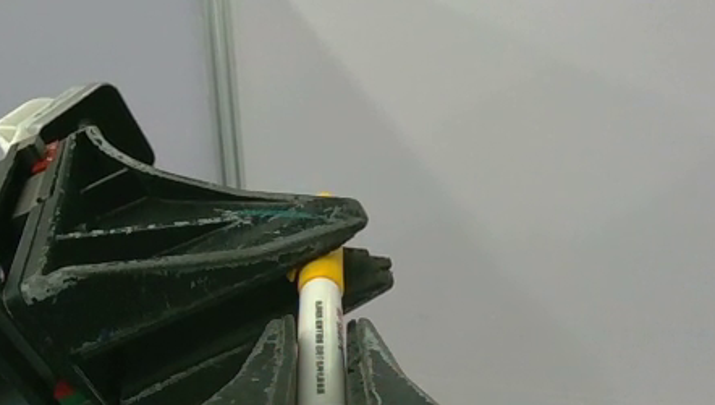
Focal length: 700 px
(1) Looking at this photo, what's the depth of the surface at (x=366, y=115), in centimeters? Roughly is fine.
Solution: 92 centimeters
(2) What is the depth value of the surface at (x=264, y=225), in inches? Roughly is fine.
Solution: 7 inches
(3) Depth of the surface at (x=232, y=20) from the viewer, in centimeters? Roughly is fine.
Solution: 104 centimeters
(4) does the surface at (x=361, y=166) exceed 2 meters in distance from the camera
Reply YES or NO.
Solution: NO
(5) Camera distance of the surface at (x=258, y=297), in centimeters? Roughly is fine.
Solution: 18 centimeters
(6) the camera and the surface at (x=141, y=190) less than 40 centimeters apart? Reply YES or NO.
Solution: YES
